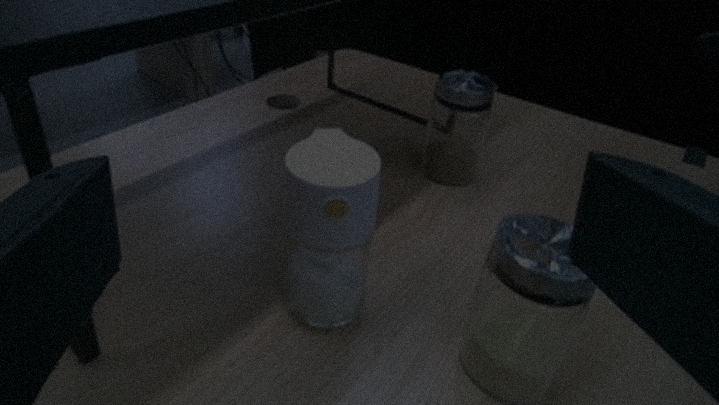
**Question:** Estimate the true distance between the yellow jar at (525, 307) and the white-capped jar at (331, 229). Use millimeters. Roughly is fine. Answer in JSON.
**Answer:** {"value_mm": 119}

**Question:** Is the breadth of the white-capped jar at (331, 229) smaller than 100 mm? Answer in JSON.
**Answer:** {"value": true}

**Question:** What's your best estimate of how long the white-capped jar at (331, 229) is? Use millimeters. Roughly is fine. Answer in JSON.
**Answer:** {"value_mm": 145}

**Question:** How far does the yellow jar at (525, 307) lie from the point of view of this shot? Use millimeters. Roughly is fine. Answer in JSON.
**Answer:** {"value_mm": 268}

